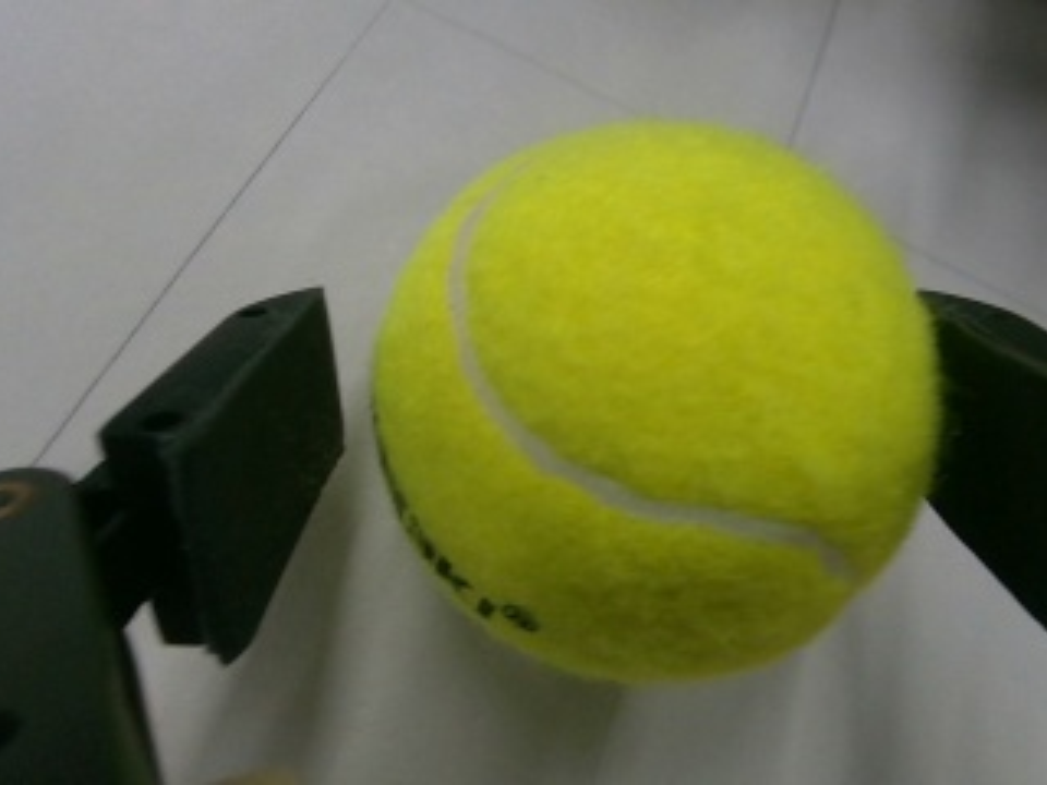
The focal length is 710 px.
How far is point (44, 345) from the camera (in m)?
0.108
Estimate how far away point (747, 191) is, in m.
0.067
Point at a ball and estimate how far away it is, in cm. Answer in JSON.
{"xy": [656, 400], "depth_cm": 5.9}
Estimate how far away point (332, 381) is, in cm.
9.3
